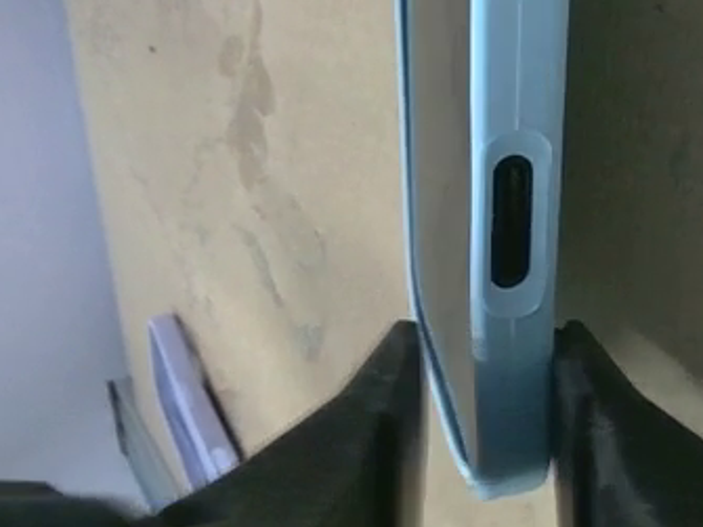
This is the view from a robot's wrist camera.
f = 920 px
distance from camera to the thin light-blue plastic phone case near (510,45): 10.9 cm
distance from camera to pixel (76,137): 61.0 cm
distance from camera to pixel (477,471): 13.5 cm
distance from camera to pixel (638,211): 14.3 cm
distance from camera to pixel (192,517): 7.7 cm
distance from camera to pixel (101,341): 68.8 cm
